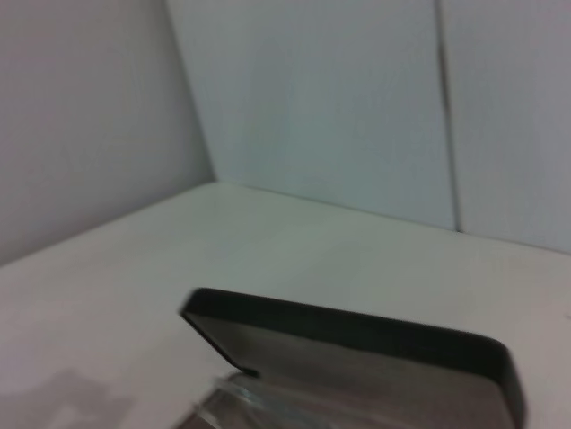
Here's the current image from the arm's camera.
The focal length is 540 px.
The estimated depth of pixel (441, 49) from the camera is 40 centimeters.
By my estimate, pixel (151, 116) is 71 centimeters from the camera.
In the real scene, pixel (91, 58) and pixel (294, 380) are separated by 51 centimeters, point to point.
The camera is separated from pixel (91, 58) by 65 centimeters.
Relative to the camera, pixel (366, 23) sits at a depth of 45 centimeters.
Pixel (45, 44) and pixel (231, 141) sit about 24 centimeters from each other.
Of the two, pixel (45, 44) and pixel (294, 380), the one nearest the camera is pixel (294, 380).
The vector from pixel (151, 116) to pixel (441, 49) has a length of 42 centimeters.
